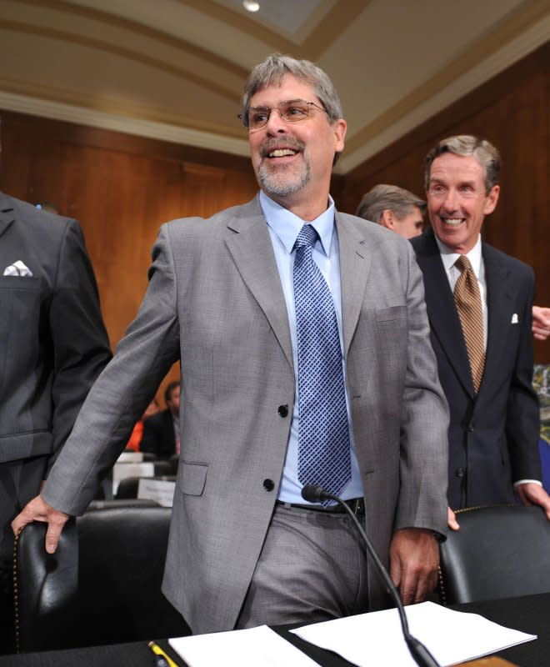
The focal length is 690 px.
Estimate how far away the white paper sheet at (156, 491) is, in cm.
239.3
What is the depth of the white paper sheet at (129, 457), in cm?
408.2
